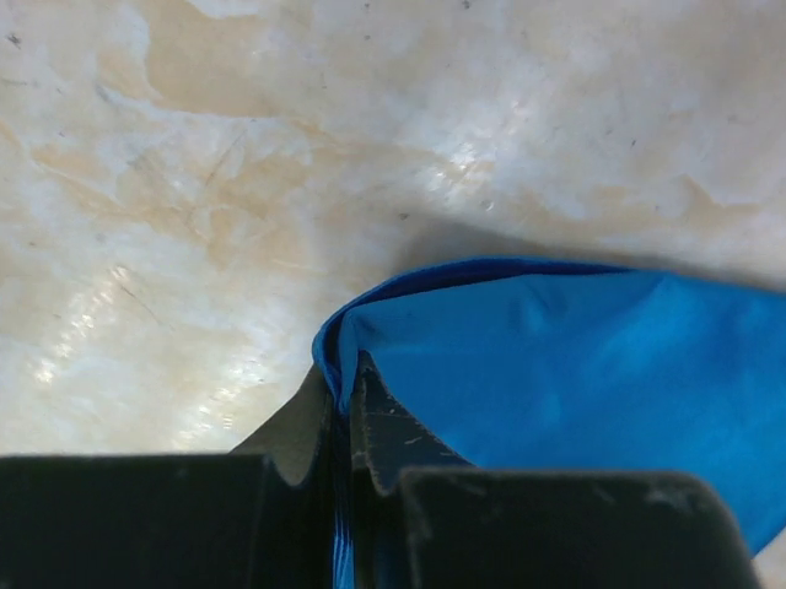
My fingers vs the blue napkin at (565, 365): how far apart, left to right in centimetres?

Should be 7.5 cm to the right.

Tell me whether the jaws would still fall short of the blue napkin at (565, 365) once pushed 3 cm along their axis. Return a boolean.

false

